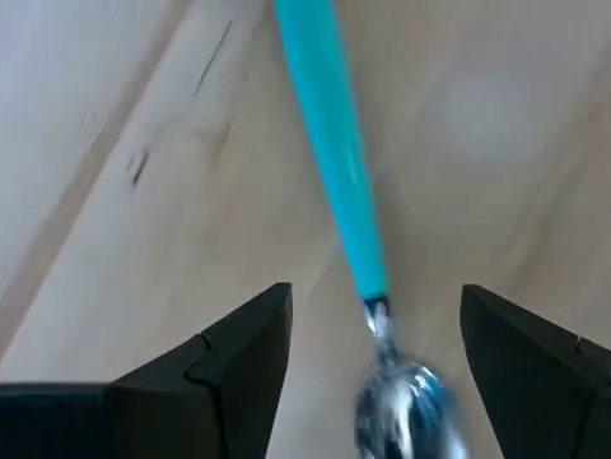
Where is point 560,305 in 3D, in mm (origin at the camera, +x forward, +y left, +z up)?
(143, -94, -28)

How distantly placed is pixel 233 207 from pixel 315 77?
0.176 feet

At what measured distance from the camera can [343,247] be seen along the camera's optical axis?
0.491 ft

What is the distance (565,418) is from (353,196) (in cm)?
9.2

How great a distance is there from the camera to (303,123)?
0.485 ft

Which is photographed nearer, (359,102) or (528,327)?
(528,327)

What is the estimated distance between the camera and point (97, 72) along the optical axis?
15.4 centimetres

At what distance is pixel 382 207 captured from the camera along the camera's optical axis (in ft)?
0.483

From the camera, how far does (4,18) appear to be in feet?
0.511

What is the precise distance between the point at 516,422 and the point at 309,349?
0.286 ft

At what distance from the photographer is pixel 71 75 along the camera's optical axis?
6.10 inches

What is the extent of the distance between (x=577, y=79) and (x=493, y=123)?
3.4 centimetres

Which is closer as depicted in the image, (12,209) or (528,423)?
(528,423)

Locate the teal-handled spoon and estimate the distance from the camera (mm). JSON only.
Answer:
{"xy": [341, 204], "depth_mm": 140}

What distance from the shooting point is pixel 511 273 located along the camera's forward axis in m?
0.144

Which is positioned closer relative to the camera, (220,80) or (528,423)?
(528,423)

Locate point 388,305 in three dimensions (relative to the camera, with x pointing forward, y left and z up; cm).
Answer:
(14.8, -3.1, -2.8)

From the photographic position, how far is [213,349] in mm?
69
